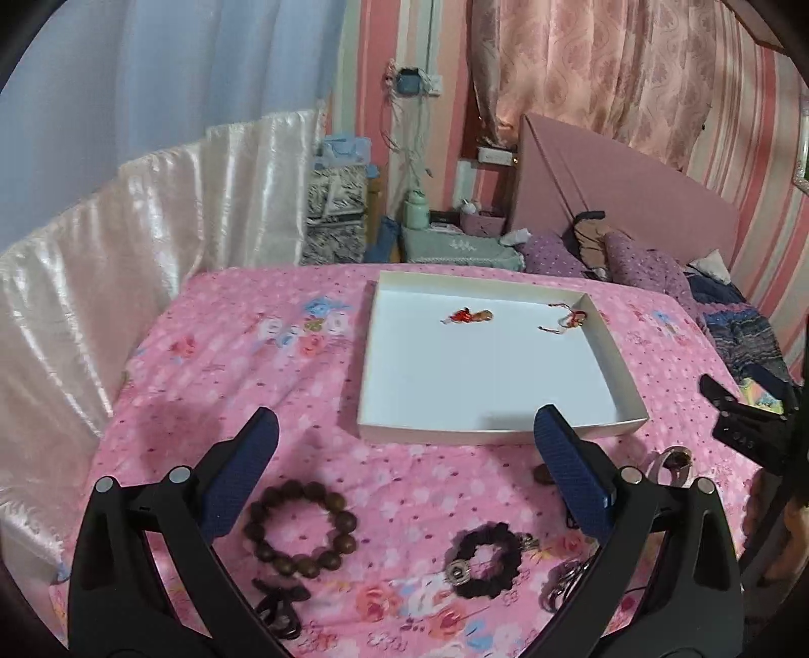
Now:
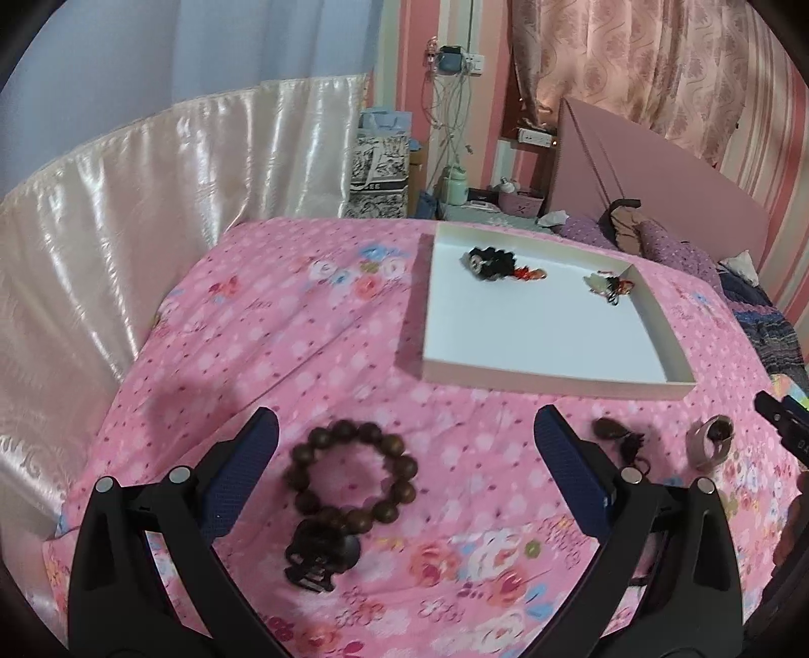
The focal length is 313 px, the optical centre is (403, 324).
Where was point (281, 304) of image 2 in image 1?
[233, 366]
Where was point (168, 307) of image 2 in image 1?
[134, 366]
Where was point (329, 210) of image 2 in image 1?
[286, 249]
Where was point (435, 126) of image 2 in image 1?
[394, 150]
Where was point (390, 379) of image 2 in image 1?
[332, 439]
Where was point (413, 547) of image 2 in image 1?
[358, 589]
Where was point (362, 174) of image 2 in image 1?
[319, 207]
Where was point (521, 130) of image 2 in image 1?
[481, 150]
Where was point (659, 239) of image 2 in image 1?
[624, 250]
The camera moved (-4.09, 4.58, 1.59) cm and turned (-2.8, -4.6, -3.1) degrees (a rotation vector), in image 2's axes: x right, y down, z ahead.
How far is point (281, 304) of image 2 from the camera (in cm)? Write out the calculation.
In image 1: (233, 366)
Lens distortion: too large to triangulate
Depth ≈ 33.8 cm
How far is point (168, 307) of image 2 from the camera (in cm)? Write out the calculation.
In image 1: (134, 366)
Lens distortion: too large to triangulate
Depth ≈ 32.9 cm
